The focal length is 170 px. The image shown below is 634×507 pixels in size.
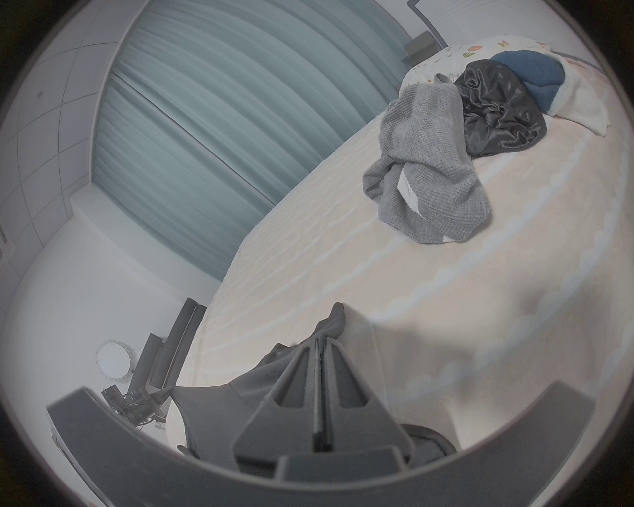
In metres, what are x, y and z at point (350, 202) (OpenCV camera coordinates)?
(0.074, -0.113, 0.361)

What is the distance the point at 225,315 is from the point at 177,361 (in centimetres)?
179.5

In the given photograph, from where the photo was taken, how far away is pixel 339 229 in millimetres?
329

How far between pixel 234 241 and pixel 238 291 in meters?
1.386

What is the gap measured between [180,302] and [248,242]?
5.384ft

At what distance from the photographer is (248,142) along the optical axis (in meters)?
1.120

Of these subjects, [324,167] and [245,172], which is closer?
[324,167]

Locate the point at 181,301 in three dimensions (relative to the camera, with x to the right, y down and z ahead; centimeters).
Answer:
(-178.1, 62.7, 183.9)

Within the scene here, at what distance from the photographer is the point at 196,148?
1115mm

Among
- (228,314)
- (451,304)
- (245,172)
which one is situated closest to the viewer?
(451,304)

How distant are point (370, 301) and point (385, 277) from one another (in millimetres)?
33

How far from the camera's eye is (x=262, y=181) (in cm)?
134.3

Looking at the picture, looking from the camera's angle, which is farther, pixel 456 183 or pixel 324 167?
pixel 324 167

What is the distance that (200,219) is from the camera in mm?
1626

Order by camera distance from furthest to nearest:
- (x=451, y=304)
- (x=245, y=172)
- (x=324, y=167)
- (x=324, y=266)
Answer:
(x=245, y=172)
(x=324, y=167)
(x=324, y=266)
(x=451, y=304)

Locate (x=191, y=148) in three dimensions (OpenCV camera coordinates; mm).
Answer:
(-1079, -901, 1112)

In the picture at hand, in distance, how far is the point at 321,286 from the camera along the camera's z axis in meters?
0.266

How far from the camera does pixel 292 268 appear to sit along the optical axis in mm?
382

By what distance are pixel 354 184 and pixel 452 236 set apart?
0.310 m

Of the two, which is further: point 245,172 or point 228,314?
point 245,172

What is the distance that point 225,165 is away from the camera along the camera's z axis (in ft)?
4.080

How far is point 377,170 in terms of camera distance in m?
0.255

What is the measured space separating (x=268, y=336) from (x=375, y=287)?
21.8cm
